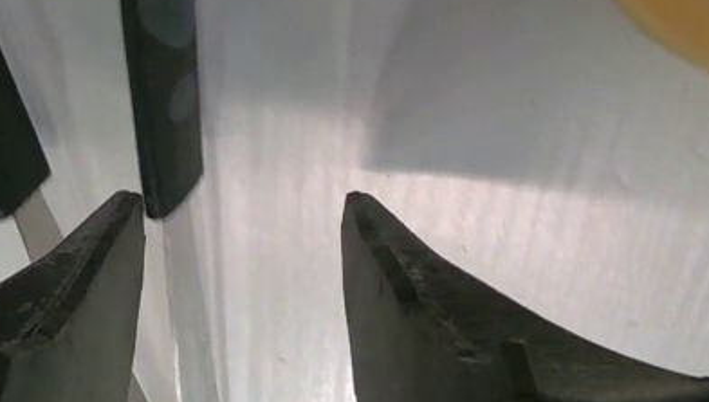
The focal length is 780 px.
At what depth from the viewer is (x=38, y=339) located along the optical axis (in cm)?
7.7

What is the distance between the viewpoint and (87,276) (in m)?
0.10

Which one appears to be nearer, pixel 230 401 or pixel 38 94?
pixel 38 94

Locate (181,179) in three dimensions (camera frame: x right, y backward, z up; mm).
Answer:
(-34, -149, 4)

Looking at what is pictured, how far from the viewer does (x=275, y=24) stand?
150 millimetres

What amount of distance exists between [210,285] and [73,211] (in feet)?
0.12

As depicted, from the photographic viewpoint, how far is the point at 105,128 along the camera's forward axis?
6.73 inches

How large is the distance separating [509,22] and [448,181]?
1.38 inches

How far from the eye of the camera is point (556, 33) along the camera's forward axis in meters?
0.14

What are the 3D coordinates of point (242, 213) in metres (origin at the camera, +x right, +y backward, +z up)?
(-0.026, -0.175, -0.003)

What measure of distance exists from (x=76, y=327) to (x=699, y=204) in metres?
0.12

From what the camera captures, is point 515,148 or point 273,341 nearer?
point 515,148

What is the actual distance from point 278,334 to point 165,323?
0.03 meters

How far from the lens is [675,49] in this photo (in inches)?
5.21

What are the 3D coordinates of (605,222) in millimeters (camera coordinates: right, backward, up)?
(48, -159, -4)

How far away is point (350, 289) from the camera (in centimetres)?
13.9

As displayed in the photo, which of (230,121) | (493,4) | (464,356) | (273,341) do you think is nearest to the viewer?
(464,356)

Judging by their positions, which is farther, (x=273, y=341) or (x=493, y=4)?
(x=273, y=341)

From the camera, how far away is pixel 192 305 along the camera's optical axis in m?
0.19

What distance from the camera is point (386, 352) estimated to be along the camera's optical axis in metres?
0.10

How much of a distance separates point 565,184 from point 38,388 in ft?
0.37

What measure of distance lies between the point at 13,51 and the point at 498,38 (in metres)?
0.10

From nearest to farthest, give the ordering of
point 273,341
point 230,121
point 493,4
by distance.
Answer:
1. point 493,4
2. point 230,121
3. point 273,341
